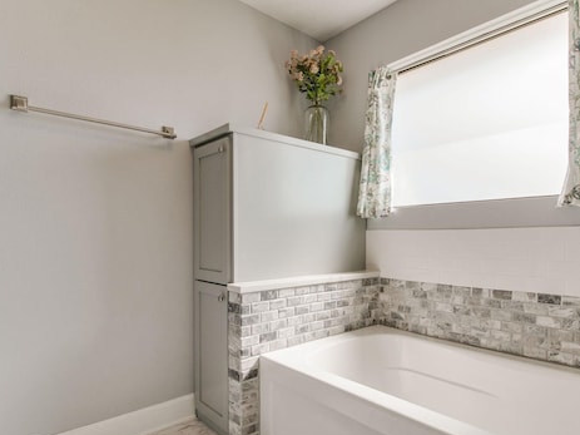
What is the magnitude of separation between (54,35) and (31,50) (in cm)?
13

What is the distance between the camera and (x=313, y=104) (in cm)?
268

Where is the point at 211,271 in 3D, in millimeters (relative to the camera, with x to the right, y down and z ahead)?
(-425, 301, 2014)

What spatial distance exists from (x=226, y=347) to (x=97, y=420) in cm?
71

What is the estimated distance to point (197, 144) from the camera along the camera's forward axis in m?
2.16

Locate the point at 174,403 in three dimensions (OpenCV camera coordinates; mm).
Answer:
(-646, 1064, 2081)

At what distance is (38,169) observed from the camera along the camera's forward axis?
1774 millimetres

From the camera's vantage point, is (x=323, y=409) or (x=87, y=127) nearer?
(x=323, y=409)

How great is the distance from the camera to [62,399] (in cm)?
179

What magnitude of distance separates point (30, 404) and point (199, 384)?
763 mm

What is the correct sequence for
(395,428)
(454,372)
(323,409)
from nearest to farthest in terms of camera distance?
(395,428)
(323,409)
(454,372)

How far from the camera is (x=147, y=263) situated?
205 cm

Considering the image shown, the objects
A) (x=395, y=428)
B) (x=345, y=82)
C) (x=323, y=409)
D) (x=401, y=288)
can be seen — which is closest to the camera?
(x=395, y=428)

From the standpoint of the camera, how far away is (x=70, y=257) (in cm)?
183

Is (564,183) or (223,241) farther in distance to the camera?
(223,241)

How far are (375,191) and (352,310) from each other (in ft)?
2.53

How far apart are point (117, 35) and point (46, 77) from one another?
1.38ft

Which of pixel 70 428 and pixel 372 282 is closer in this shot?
pixel 70 428

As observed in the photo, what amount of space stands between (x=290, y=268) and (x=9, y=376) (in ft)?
4.40

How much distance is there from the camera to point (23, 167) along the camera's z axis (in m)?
1.74

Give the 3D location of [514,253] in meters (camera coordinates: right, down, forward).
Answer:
(1.13, 0.18, 1.67)

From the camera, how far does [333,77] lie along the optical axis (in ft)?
8.23

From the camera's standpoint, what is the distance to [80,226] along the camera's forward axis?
1.86 metres
